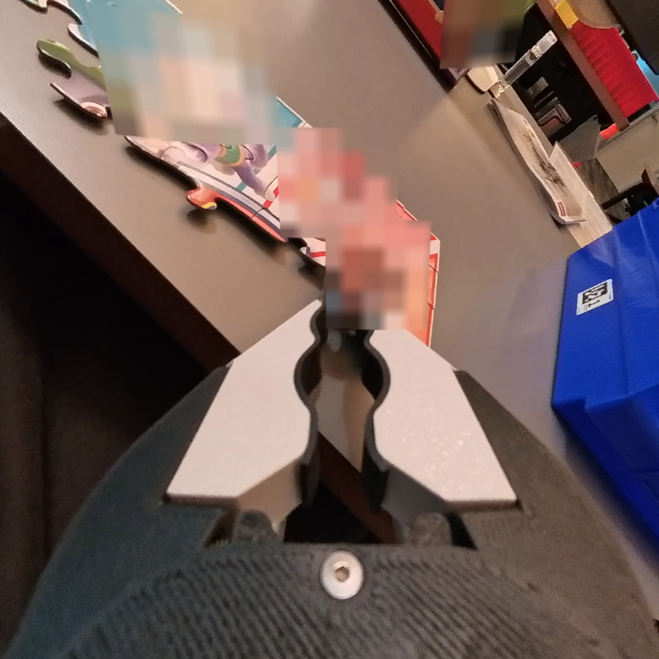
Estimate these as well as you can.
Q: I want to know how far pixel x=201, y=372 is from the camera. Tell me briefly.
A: Close to 7.1 inches.
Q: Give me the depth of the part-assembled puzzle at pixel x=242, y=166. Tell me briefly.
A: I'd say 6.5 inches.
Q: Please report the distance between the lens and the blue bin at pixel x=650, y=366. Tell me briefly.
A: Looks like 8.2 inches.
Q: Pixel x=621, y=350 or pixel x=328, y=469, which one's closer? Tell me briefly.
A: The nearer one is pixel x=328, y=469.
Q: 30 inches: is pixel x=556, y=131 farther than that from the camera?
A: Yes
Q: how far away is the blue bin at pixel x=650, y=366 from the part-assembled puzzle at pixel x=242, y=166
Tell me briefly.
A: Around 10.3 inches.
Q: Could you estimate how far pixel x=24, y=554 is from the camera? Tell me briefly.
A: Estimated at 4.9 inches.
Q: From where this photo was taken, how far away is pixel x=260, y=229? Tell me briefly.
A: About 6.2 inches from the camera.
